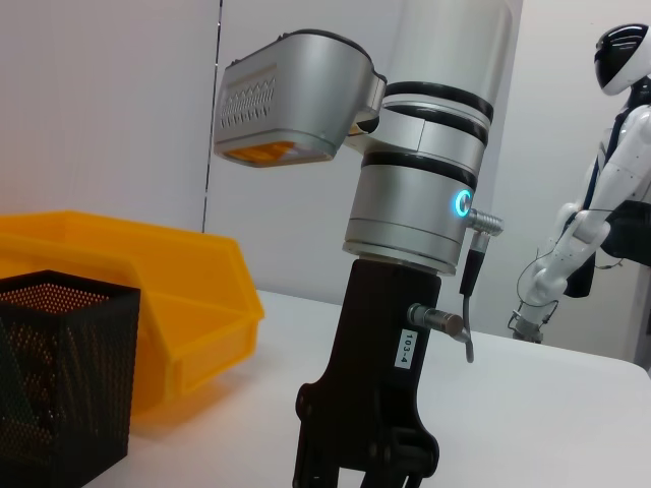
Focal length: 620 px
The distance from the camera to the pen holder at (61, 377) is 12.8 in.
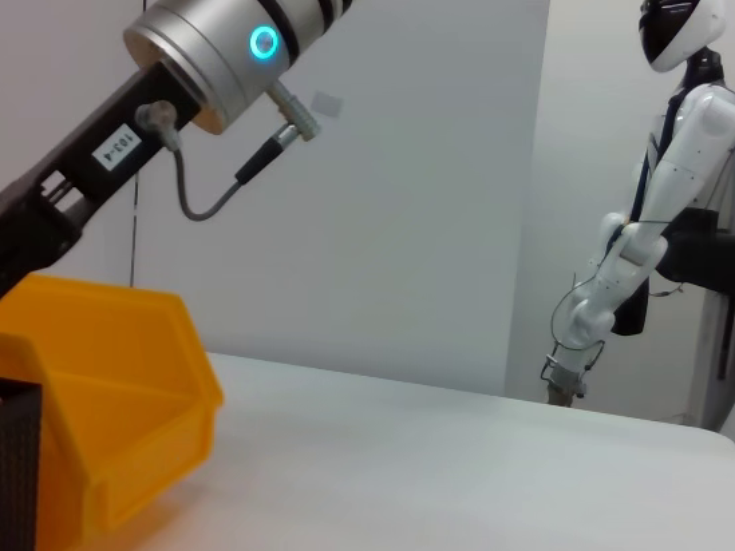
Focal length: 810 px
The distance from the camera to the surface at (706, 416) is 77.4 in.
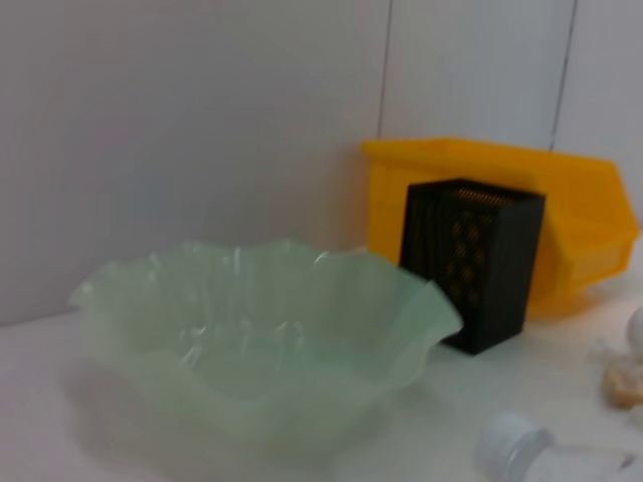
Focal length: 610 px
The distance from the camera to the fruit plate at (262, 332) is 17.0 in.
